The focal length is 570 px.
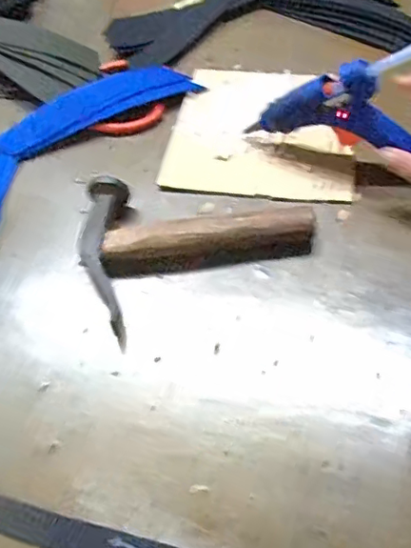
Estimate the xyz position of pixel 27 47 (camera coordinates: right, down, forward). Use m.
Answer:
(-0.171, -0.218, 0.532)

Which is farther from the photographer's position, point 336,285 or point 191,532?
point 336,285

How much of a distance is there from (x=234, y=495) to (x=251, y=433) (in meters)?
0.034

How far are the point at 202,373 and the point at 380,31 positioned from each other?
1.337ft

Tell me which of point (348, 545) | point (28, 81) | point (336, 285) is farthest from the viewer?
point (28, 81)

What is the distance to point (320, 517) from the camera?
0.323 metres

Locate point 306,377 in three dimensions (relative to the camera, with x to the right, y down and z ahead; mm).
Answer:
(64, 63, 366)

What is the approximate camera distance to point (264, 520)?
0.323 m

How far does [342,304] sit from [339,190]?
102 millimetres

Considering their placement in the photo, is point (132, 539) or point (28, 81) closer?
point (132, 539)

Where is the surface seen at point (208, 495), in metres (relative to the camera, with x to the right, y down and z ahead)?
(0.003, 0.118, 0.332)

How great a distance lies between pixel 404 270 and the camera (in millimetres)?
397

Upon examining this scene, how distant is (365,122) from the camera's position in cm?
41.4

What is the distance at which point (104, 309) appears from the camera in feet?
1.315

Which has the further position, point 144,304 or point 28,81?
point 28,81

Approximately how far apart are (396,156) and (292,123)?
88 mm

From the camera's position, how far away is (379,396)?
0.355m

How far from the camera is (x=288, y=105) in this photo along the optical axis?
1.399ft

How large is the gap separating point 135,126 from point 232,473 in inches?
12.16

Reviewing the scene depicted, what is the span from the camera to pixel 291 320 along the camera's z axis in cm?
38.6

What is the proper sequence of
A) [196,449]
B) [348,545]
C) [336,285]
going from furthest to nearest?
[336,285], [196,449], [348,545]

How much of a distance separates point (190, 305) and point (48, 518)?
146mm

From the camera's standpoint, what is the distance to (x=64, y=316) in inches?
15.93
